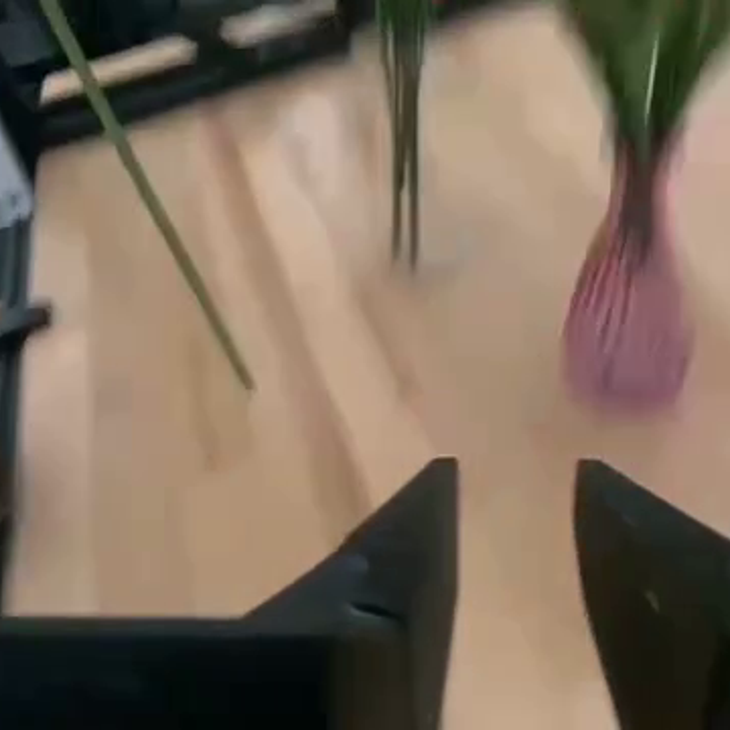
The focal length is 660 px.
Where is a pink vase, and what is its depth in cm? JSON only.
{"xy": [625, 323], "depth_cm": 32.1}
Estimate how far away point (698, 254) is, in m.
0.422
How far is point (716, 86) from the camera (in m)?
0.555
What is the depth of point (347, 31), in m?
0.692
